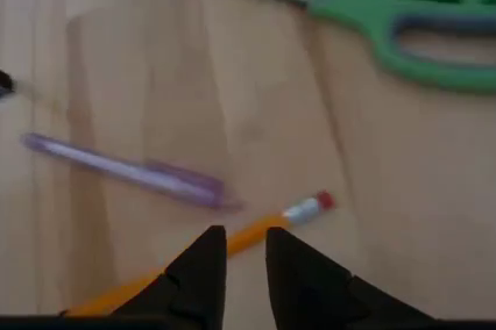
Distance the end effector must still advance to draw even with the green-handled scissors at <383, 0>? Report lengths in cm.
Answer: Roughly 7.1 centimetres ahead of the tips.
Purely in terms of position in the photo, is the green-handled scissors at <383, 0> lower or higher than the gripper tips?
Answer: In the photo, the green-handled scissors at <383, 0> appears higher than the gripper tips.
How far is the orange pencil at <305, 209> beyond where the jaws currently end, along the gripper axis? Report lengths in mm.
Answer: About 38 millimetres, forward only.
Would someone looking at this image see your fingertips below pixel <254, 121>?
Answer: Yes.
